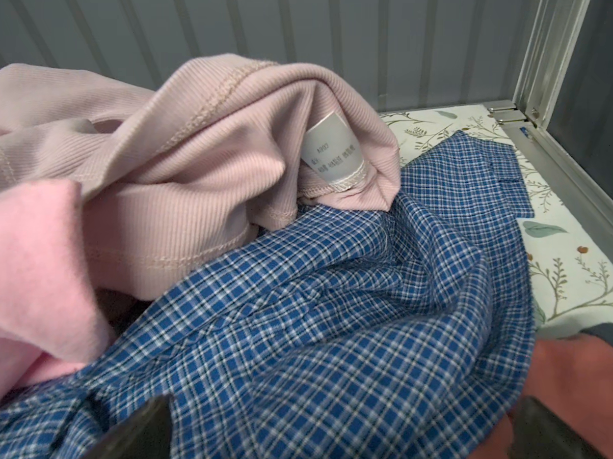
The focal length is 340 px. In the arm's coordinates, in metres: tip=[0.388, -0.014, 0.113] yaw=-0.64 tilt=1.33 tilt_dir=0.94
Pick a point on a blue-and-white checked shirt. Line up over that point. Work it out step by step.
Blue-and-white checked shirt: pixel (322, 317)
Spot straight below the gripper: (345, 441)
Gap right in the picture ≈ -0.011 m
Gap up in the picture ≈ 0.055 m
Picture right, in the arm's axes = (cos(yaw), sin(yaw)) = (cos(-0.64), sin(-0.64)) = (0.802, -0.597)
Picture up, in the arm's axes = (-sin(yaw), cos(yaw)) = (0.597, 0.802)
Move = gap right × picture right + gap up × picture up = -0.011 × (0.802, -0.597) + 0.055 × (0.597, 0.802) = (0.024, 0.051) m
Target = tip + move = (0.388, -0.014) + (0.024, 0.051) = (0.412, 0.037) m
Length of the move = √(0.024² + 0.051²) = 0.056 m
Lined up already (within 0.02 m)? 0.056 ≥ 0.02, so no
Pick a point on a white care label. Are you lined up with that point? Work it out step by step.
White care label: pixel (331, 151)
Spot straight below the gripper: (345, 441)
Gap right in the picture ≈ -0.005 m
Gap up in the picture ≈ 0.112 m
Picture right, in the arm's axes = (cos(yaw), sin(yaw)) = (cos(-0.64), sin(-0.64)) = (0.802, -0.597)
Picture up, in the arm's axes = (-sin(yaw), cos(yaw)) = (0.597, 0.802)
Move = gap right × picture right + gap up × picture up = -0.005 × (0.802, -0.597) + 0.112 × (0.597, 0.802) = (0.063, 0.093) m
Target = tip + move = (0.388, -0.014) + (0.063, 0.093) = (0.451, 0.079) m
Length of the move = √(0.063² + 0.093²) = 0.112 m
Lined up (within 0.02 m)? 0.112 ≥ 0.02, so no
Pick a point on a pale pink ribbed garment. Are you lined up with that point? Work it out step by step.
Pale pink ribbed garment: pixel (168, 175)
Spot straight below the gripper: (345, 441)
Gap right in the picture ≈ -0.071 m
Gap up in the picture ≈ 0.080 m
Picture right, in the arm's axes = (cos(yaw), sin(yaw)) = (cos(-0.64), sin(-0.64)) = (0.802, -0.597)
Picture up, in the arm's axes = (-sin(yaw), cos(yaw)) = (0.597, 0.802)
Move = gap right × picture right + gap up × picture up = -0.071 × (0.802, -0.597) + 0.080 × (0.597, 0.802) = (-0.009, 0.107) m
Target = tip + move = (0.388, -0.014) + (-0.009, 0.107) = (0.379, 0.093) m
Length of the move = √((-0.009)² + 0.107²) = 0.107 m
Lined up (within 0.02 m)? 0.107 ≥ 0.02, so no
